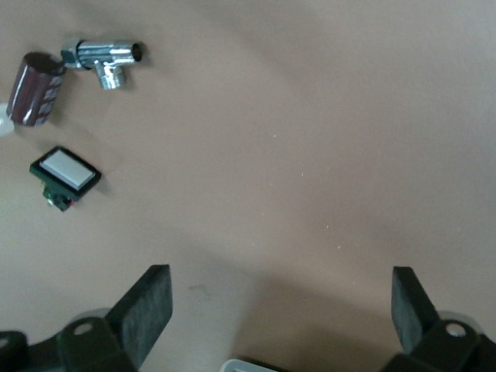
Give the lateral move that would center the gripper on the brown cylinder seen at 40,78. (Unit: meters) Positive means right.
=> -0.202
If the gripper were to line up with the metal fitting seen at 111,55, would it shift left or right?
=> left
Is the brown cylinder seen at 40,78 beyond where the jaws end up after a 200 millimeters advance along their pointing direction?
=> nope
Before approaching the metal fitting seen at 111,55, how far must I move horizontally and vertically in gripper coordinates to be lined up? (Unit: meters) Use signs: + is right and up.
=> -0.139, 0.119
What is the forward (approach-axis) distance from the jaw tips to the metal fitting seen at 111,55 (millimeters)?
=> 134
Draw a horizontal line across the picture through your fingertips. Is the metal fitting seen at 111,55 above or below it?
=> above
